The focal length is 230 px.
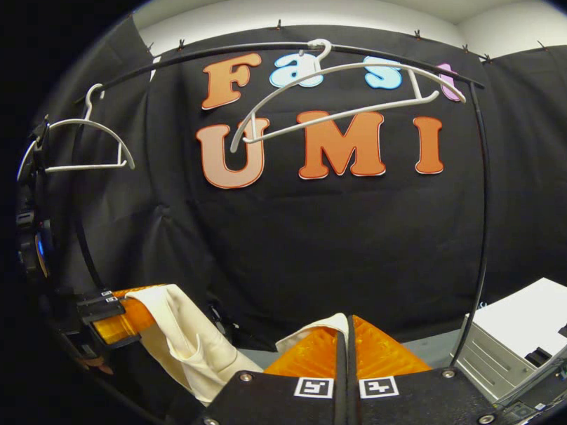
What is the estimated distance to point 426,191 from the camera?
0.920 m

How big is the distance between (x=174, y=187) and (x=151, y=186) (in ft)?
0.386

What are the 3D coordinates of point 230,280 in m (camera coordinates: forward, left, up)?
(1.035, 0.273, -0.369)

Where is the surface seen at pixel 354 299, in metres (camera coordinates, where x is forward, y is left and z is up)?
(1.007, -0.337, -0.498)

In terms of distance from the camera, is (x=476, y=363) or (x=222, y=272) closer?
(x=476, y=363)

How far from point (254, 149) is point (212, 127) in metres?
0.237

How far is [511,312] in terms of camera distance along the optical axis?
397 mm

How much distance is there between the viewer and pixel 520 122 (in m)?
0.652

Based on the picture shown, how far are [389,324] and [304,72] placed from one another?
1.562m

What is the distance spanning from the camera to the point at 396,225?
939mm

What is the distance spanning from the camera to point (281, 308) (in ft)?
3.496

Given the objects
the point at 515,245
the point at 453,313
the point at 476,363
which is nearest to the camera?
the point at 476,363

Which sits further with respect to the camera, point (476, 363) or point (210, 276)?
point (210, 276)

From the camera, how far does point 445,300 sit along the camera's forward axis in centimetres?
95.9

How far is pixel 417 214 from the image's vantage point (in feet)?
3.038

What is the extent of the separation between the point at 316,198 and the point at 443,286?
90.5cm

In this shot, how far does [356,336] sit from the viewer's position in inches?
4.16

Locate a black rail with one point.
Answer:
(285, 45)
